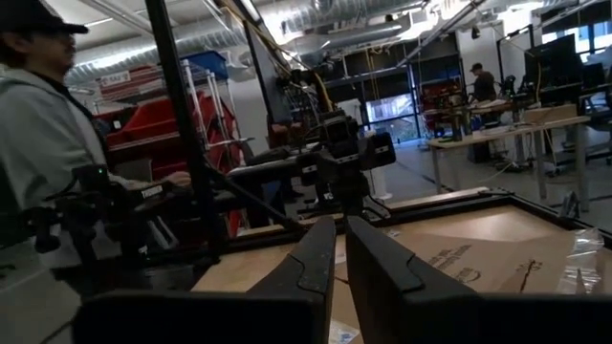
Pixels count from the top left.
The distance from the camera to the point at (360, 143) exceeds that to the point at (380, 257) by 54.4 cm.
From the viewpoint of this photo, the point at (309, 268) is 6.8 cm away.
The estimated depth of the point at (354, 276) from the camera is 8.9 cm.
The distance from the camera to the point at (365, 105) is 514.3 cm.
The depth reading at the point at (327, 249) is 7.8 cm.
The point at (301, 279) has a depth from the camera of 6.3 cm.
